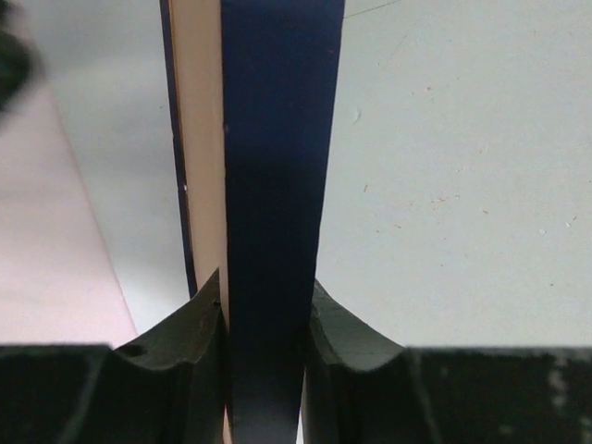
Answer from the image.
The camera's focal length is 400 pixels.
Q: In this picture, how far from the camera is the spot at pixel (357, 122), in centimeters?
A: 29.0
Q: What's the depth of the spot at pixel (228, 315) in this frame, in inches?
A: 3.5
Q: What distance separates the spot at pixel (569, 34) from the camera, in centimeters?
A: 20.8
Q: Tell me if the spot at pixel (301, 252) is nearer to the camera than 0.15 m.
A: yes
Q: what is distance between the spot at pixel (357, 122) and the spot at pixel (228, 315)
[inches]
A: 9.0
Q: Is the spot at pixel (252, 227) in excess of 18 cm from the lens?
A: no
